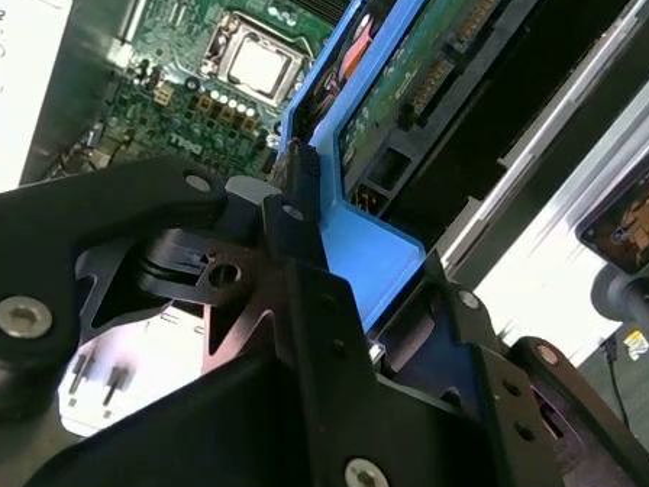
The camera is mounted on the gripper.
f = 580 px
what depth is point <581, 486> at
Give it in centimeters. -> That's 9.9 cm.
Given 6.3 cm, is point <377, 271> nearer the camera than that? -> no
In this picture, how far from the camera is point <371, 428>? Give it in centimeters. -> Its depth is about 7.2 cm.
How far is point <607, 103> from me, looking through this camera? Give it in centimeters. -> Close to 28.0 cm.
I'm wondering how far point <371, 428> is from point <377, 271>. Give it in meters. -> Roughly 0.064 m in a straight line.
